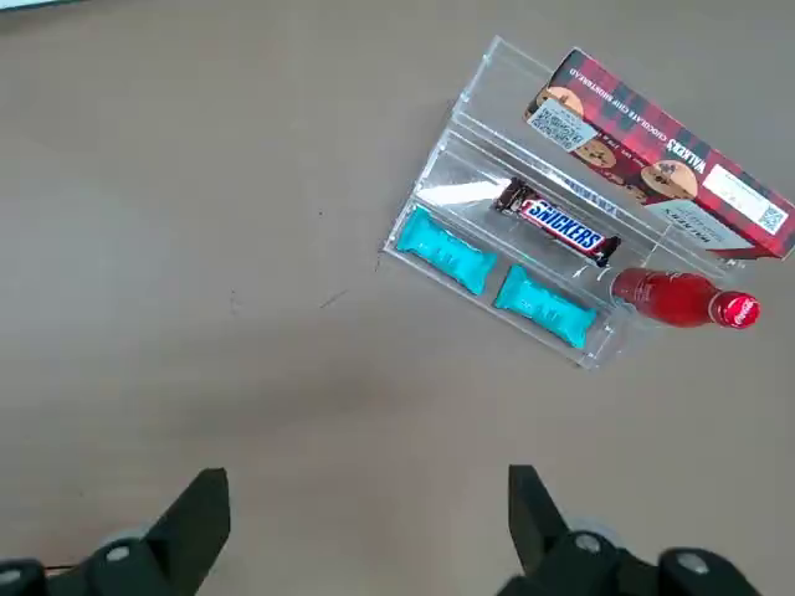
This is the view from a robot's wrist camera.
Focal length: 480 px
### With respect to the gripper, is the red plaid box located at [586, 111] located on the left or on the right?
Right.

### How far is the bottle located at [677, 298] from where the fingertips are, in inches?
It measures 15.0 inches.

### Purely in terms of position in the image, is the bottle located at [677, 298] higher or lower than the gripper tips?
The bottle located at [677, 298] is higher in the image.

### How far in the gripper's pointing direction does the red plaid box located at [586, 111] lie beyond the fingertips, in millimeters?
Around 246 millimeters to go.

